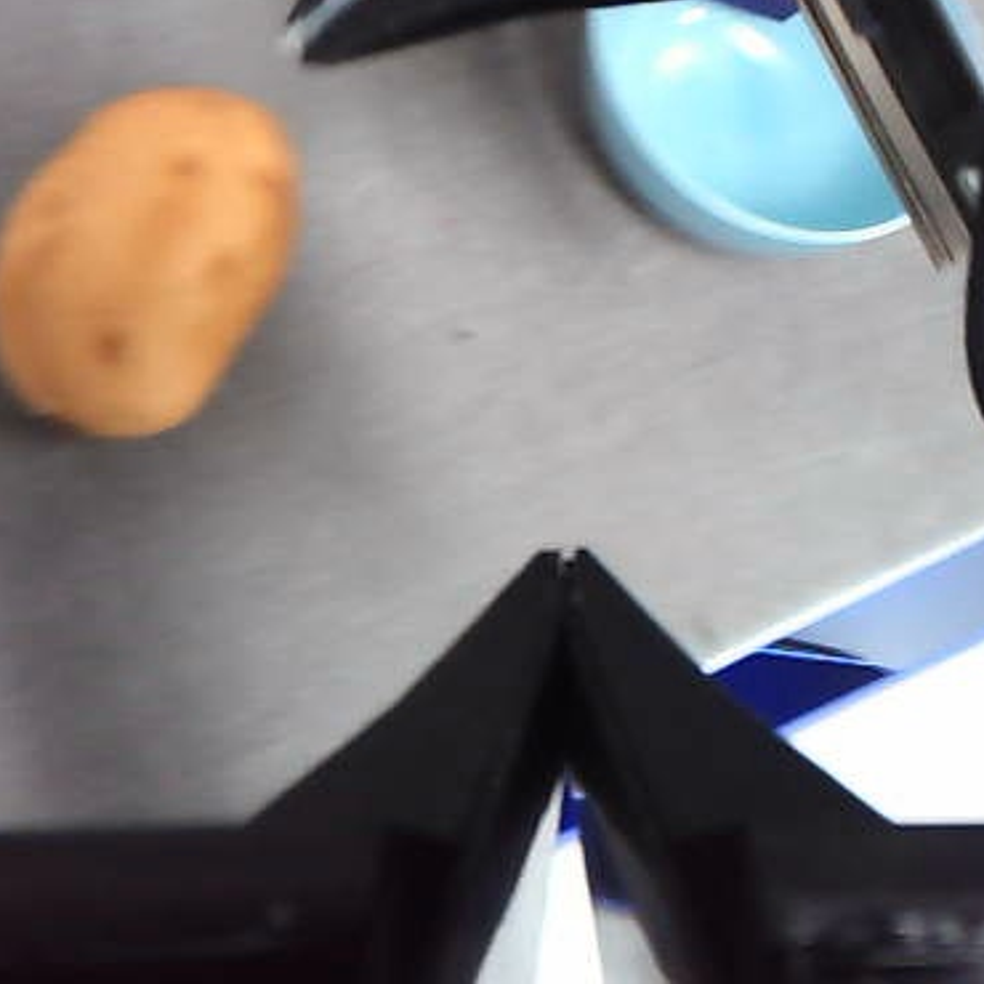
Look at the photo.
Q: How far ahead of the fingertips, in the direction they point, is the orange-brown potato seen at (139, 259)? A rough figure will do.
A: ~16 cm
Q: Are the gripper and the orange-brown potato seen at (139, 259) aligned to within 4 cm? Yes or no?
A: no
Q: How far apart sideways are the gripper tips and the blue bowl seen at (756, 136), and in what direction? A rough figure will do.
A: right: 6 cm
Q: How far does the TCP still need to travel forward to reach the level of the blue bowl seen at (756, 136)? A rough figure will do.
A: ~29 cm
